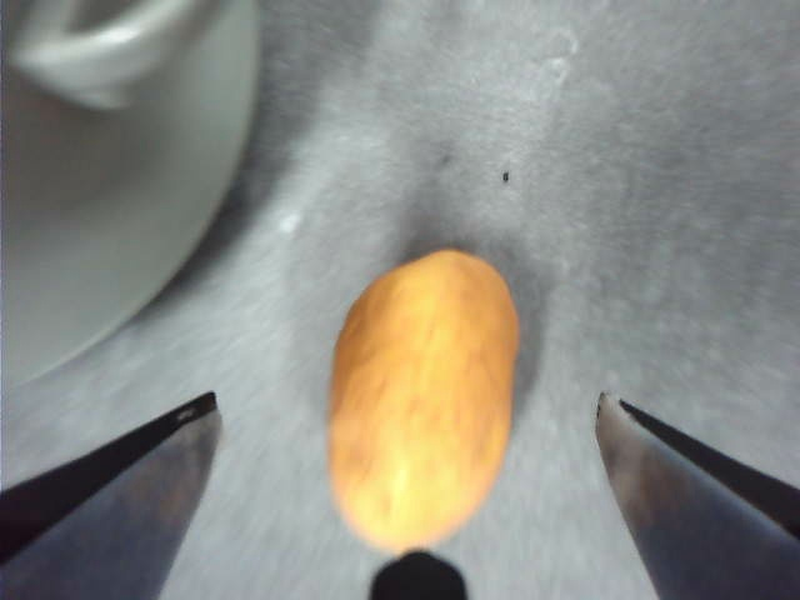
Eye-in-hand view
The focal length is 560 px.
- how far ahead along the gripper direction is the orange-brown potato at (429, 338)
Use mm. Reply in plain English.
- Estimated 25 millimetres.
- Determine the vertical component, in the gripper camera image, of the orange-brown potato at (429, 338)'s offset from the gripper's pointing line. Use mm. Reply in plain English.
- Roughly 6 millimetres up.
